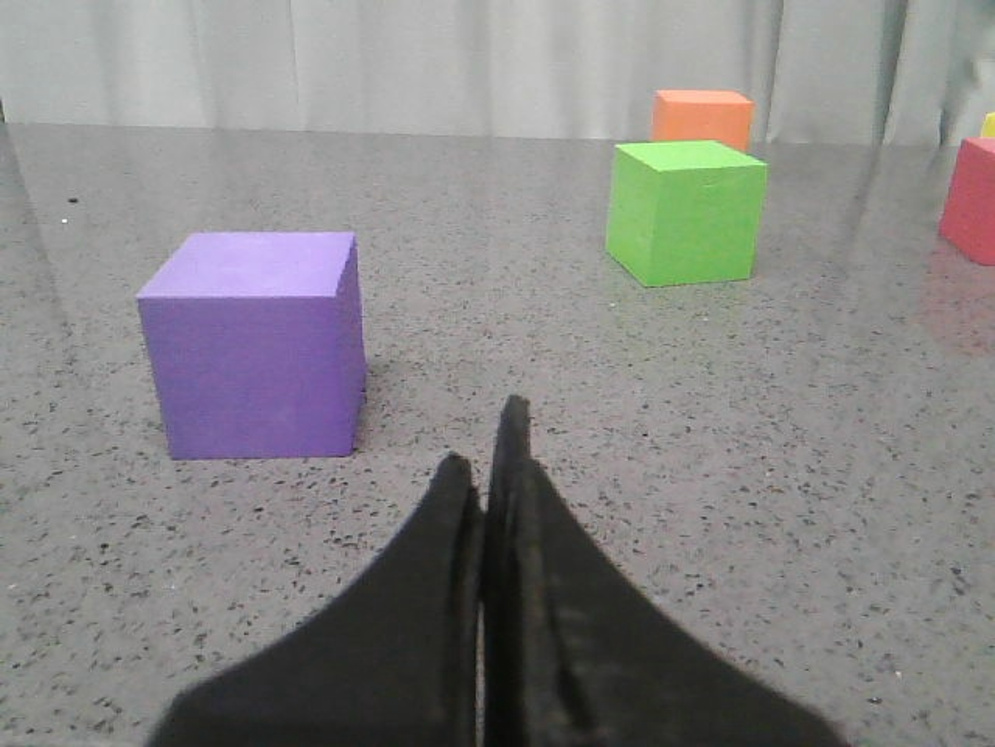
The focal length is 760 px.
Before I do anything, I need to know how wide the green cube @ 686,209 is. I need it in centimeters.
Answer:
8.0 centimeters
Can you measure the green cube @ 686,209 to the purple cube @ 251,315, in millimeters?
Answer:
234 millimeters
